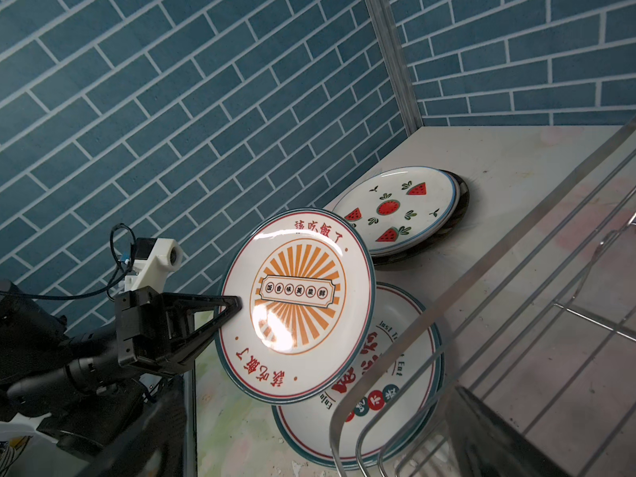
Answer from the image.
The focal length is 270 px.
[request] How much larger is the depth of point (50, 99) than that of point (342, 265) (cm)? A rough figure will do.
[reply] 20
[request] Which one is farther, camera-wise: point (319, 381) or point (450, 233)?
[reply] point (450, 233)
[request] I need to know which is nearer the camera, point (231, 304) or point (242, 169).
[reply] point (231, 304)
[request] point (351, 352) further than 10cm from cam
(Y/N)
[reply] Y
